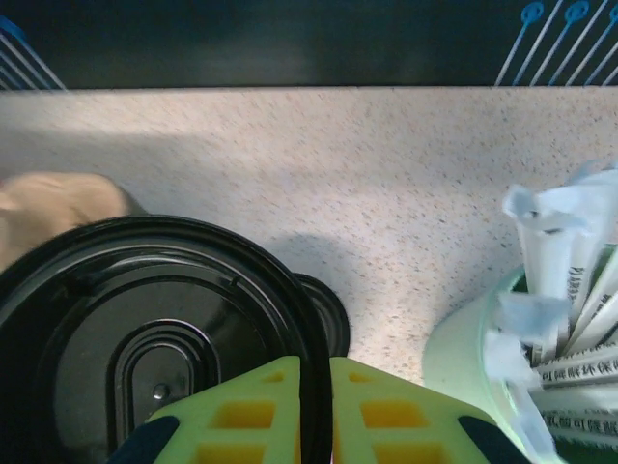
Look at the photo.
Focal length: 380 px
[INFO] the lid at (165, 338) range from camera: 10.6 centimeters
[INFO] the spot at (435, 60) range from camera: 38.3 centimeters
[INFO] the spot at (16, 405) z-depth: 9.5 centimeters
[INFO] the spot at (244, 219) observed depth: 37.0 centimeters
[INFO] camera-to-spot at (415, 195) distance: 36.5 centimeters
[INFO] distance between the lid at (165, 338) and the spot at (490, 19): 38.2 centimeters
